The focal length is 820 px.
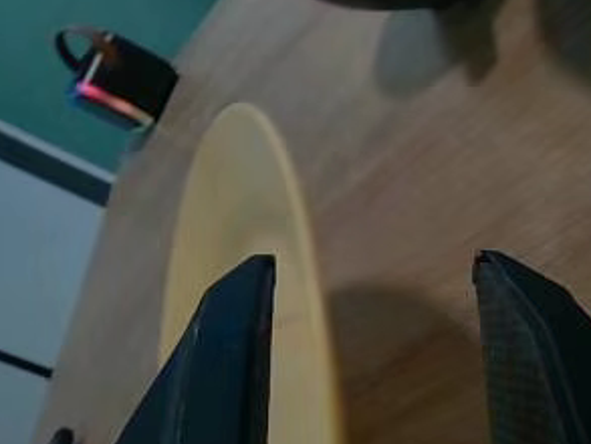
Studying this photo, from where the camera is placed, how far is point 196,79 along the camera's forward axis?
2.291 ft

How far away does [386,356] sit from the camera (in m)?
0.247

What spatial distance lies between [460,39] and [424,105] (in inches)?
1.07

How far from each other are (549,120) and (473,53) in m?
0.065

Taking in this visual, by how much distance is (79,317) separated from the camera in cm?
69.5

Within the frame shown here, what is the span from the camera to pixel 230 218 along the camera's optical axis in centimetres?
24.7

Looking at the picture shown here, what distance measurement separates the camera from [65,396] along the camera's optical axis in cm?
61.5

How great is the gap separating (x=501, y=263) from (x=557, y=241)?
10.4 centimetres

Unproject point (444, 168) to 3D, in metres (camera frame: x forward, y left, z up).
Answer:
(0.261, -0.047, 0.017)

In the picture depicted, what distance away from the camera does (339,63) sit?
0.394 m

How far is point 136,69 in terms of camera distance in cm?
74.2

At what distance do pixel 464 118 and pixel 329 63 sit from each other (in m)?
0.154

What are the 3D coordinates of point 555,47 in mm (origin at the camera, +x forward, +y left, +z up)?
(235, -75, 51)

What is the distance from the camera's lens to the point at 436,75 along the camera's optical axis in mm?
295

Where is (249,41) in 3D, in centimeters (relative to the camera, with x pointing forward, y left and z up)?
(58.7, 3.4, 13.1)

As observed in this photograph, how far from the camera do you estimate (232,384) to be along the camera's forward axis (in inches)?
3.12

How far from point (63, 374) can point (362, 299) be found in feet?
1.447

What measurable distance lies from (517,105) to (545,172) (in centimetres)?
3.3
